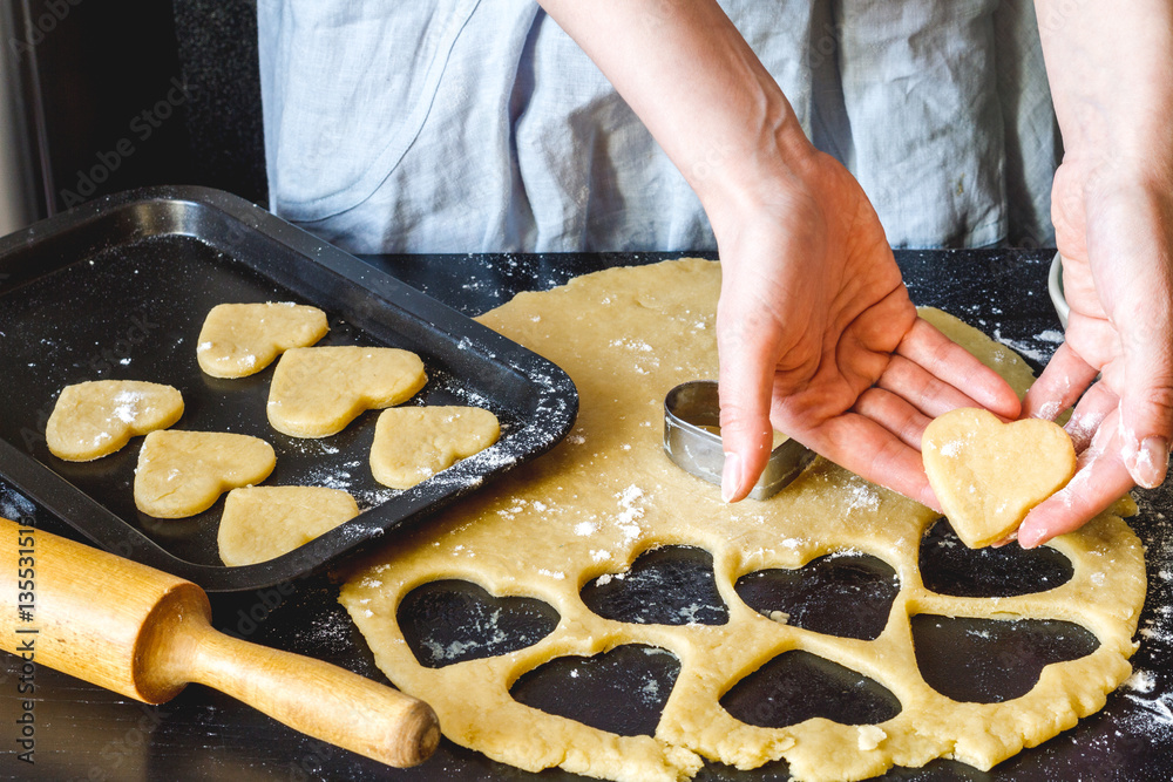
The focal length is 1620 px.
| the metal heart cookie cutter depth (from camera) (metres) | 0.60 |
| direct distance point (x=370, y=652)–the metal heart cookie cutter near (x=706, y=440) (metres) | 0.15 |
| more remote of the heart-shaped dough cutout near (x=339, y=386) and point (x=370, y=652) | heart-shaped dough cutout near (x=339, y=386) |
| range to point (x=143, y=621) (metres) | 0.49 |
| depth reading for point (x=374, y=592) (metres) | 0.56 |
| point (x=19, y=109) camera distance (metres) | 0.85 |
